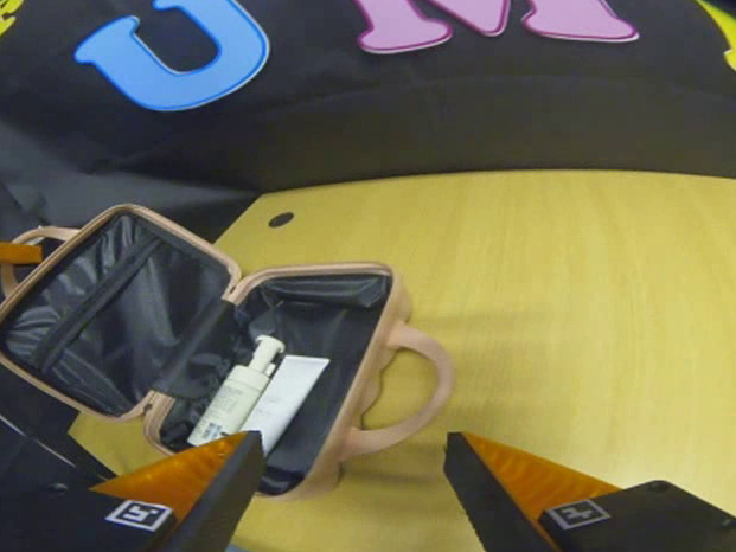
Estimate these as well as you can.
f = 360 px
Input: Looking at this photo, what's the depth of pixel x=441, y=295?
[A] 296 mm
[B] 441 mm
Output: B
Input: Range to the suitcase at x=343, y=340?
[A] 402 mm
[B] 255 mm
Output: A
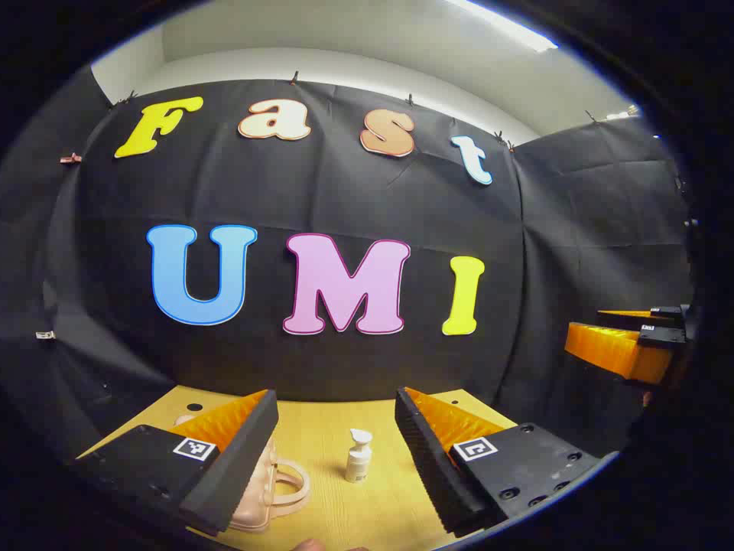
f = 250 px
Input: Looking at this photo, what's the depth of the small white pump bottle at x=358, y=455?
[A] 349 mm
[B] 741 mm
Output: A
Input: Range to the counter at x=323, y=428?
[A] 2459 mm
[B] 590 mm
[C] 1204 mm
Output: B
